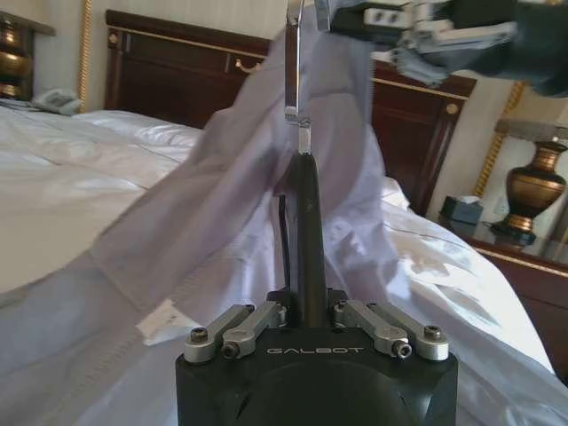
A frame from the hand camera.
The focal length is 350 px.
* **distance from camera to the spot at (164, 89):** 1.96 m
* **more distant: the spot at (89, 79) or the spot at (535, 44):** The spot at (89, 79)
* **3D distance between the spot at (216, 38) and the spot at (4, 273):** 1.70 m
* **distance from camera to the spot at (33, 74):** 2.21 m
* **distance from camera to the spot at (52, 105):** 1.90 m
